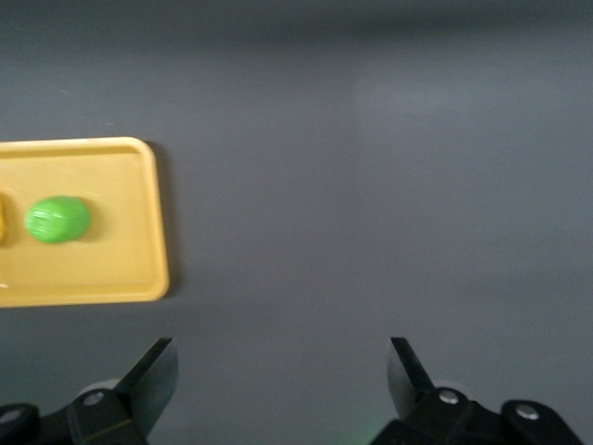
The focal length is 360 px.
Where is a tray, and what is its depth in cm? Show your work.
Pixel: (116, 264)
Opposite edges: (78, 139), (84, 304)
Size in pixels = √((84 − 78)² + (304 − 139)²) = 165 px
True size ≈ 26.8 cm
Distance from the camera = focal length × true size ÷ size in pixels = 360 × 26.8 ÷ 165 = 58.5 cm
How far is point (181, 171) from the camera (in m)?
0.579
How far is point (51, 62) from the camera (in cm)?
54.7
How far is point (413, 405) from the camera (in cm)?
11.3
